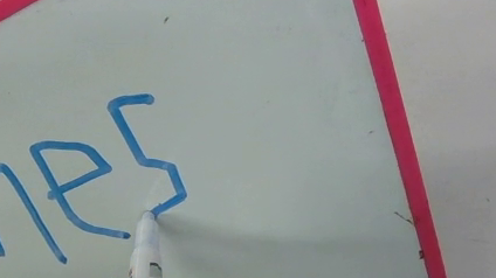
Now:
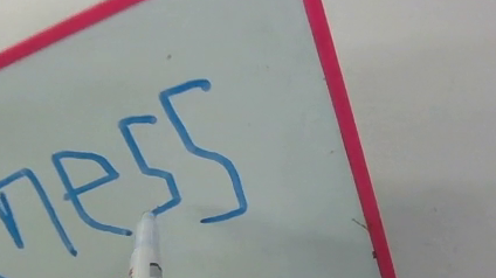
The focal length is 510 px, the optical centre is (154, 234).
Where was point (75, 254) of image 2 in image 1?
[65, 261]
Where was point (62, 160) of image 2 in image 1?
[43, 152]
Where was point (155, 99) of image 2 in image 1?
[150, 74]
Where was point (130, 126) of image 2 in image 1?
[122, 108]
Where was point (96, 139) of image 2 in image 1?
[82, 125]
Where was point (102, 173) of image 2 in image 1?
[91, 166]
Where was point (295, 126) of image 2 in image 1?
[325, 102]
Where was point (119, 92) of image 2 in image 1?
[107, 67]
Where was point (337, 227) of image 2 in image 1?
[377, 222]
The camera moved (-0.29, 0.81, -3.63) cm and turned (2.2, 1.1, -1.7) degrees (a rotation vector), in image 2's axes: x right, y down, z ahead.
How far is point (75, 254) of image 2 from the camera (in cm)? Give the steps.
Match in image 1: (65, 261)
Lens distortion: small
Without the rotation = (65, 261) rotated by (-2.2, -1.1, 1.7) degrees = (54, 278)
Shift in y = 278 - 254 = 24 px
Pixels from centre = 278 - 234 = 44 px
Depth = (focal length * move down - pixels from centre * move ahead) / shift = (510 * 0.81 - 44 * (-3.63)) / 24 = (413.1 - (-159.72)) / 24 = 572.82 / 24 = 23.9 cm
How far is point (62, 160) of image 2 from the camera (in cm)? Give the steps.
Match in image 1: (43, 152)
Lens distortion: small
Without the rotation = (43, 152) rotated by (-2.2, -1.1, 1.7) degrees = (36, 168)
Shift in x = 36 - 62 = -26 px
Pixels from centre = 36 - 154 = -118 px
Depth = (focal length * move right - pixels from centre * move ahead) / shift = (510 * (-0.29) - (-118) * (-3.63)) / (-26) = (-147.9 - 428.34) / (-26) = -576.24 / (-26) = 22.2 cm
